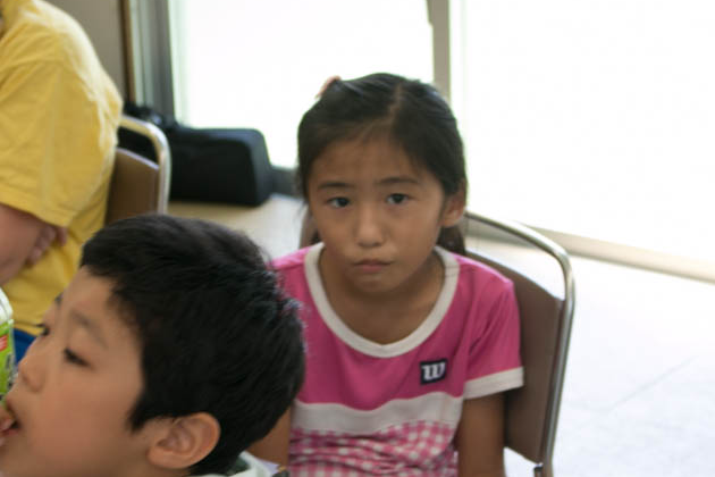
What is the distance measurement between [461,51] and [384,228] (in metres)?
2.67

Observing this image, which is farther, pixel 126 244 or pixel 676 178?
pixel 676 178

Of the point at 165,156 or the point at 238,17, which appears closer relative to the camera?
the point at 165,156

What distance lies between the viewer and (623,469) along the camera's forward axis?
266 centimetres

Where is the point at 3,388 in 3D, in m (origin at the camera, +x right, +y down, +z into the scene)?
(-0.37, 0.16, 1.31)

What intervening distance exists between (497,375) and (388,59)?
9.53 feet

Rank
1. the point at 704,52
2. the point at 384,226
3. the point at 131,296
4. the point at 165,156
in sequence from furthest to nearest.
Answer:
1. the point at 704,52
2. the point at 165,156
3. the point at 384,226
4. the point at 131,296

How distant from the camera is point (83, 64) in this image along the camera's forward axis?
1.97m

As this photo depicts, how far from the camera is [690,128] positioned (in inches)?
144

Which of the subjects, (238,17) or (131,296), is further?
(238,17)

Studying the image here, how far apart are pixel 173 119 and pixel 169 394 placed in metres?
3.86

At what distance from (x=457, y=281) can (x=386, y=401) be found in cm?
18

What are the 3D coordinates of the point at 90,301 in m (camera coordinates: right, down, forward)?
(-0.22, 0.05, 1.01)

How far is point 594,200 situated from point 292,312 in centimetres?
299

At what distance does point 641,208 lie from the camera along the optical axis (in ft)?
12.6

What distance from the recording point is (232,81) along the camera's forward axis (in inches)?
192

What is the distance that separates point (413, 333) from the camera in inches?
61.5

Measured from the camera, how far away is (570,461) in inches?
106

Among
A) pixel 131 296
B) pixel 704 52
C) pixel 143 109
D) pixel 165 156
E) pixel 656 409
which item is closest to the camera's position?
pixel 131 296

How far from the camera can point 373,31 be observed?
434 cm

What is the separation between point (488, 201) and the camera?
4222 millimetres

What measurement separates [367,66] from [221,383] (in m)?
3.46

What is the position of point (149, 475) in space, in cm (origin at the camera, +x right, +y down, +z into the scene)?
(-17, 20, 103)
